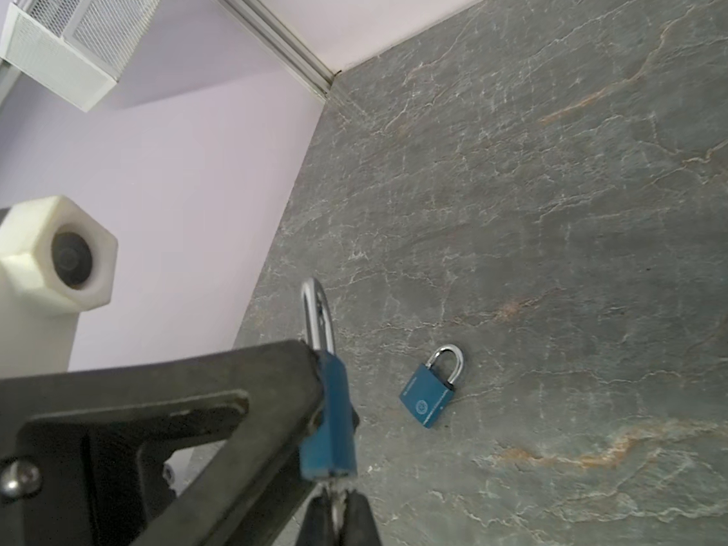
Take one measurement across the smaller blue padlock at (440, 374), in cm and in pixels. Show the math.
Real size ~ 6.4 cm
Endpoints: (412, 414), (459, 348)
Apparent size = sqrt((459 - 412)**2 + (414 - 348)**2) = 81 px
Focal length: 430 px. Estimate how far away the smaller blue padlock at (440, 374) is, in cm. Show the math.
Depth = focal length * real size / apparent size = 430 * 6.4 / 81 = 34.0 cm
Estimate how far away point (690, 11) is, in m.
0.33
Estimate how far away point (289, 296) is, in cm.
58.1
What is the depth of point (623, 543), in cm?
23.6
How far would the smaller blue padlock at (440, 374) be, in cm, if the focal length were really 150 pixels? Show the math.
Depth = focal length * real size / apparent size = 150 * 6.4 / 81 = 11.9 cm
